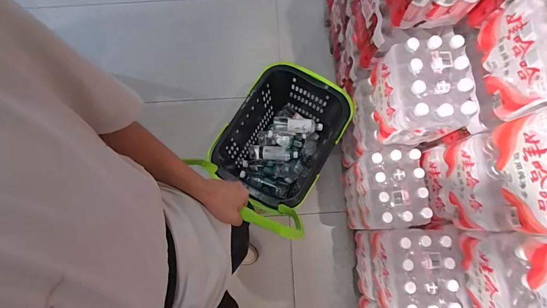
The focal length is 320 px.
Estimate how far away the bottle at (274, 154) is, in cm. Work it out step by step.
Edges: (249, 152), (299, 154)
True size ≈ 23.0 cm
Size in pixels = √((299 − 249)² + (154 − 152)²) = 50 px
Distance from the camera = focal length × true size ÷ size in pixels = 320 × 23.0 ÷ 50 = 147.2 cm
